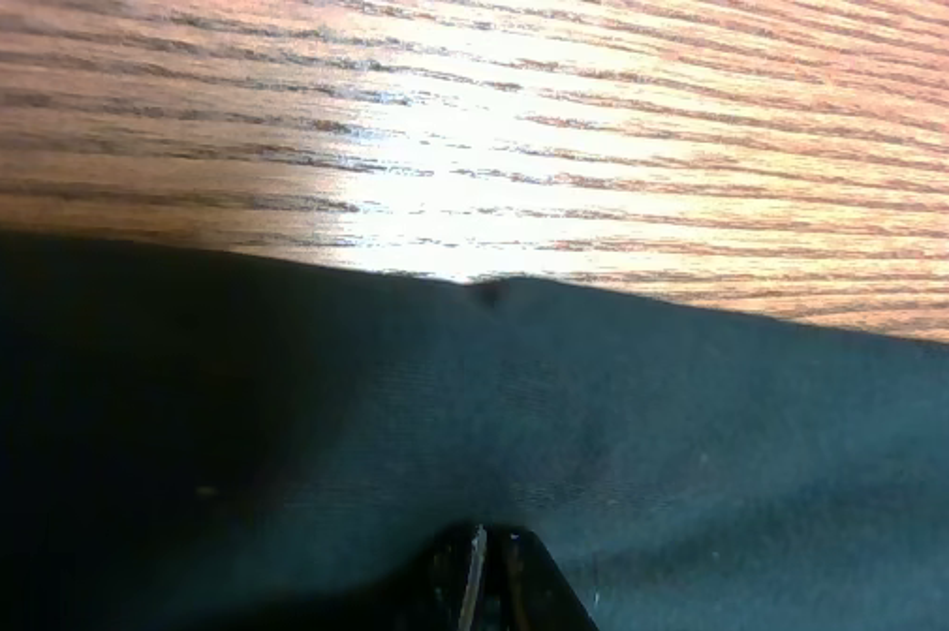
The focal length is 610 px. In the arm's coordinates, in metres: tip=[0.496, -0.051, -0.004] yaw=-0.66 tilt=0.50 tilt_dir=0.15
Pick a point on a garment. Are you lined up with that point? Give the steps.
Garment: pixel (203, 425)
Going straight down, the gripper lands at: (490, 555)
Offset right in the picture: about -0.041 m
Offset up in the picture: about 0.023 m
Picture right, in the arm's axes = (cos(yaw), sin(yaw)) = (cos(-0.66), sin(-0.66)) = (0.790, -0.613)
Picture up, in the arm's axes = (-sin(yaw), cos(yaw)) = (0.613, 0.790)
Move = offset right * picture right + offset up * picture up = -0.041 * (0.790, -0.613) + 0.023 * (0.613, 0.790) = (-0.018, 0.043) m
New position = tip + move = (0.496, -0.051) + (-0.018, 0.043) = (0.478, -0.008) m
Distance to move = sqrt((-0.018)^2 + 0.043^2) = 0.047 m
Lined up (within 0.02 m)? 0.047 >= 0.02, so no
